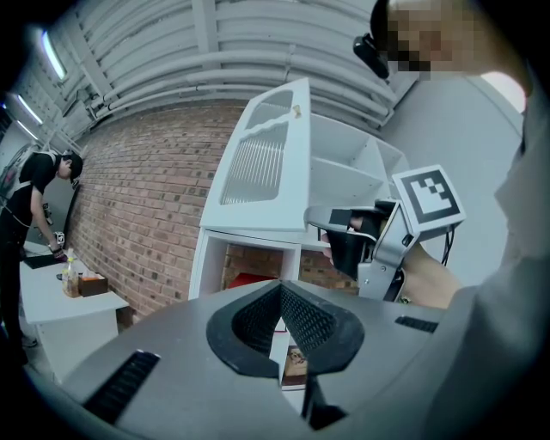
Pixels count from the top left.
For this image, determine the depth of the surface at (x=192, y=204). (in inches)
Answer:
26.0 inches
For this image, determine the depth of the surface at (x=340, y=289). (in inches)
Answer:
24.8 inches
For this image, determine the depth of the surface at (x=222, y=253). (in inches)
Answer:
18.3 inches
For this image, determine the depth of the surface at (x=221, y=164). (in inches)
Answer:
15.2 inches
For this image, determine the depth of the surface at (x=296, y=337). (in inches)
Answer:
3.2 inches
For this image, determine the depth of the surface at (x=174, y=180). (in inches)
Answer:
26.9 inches
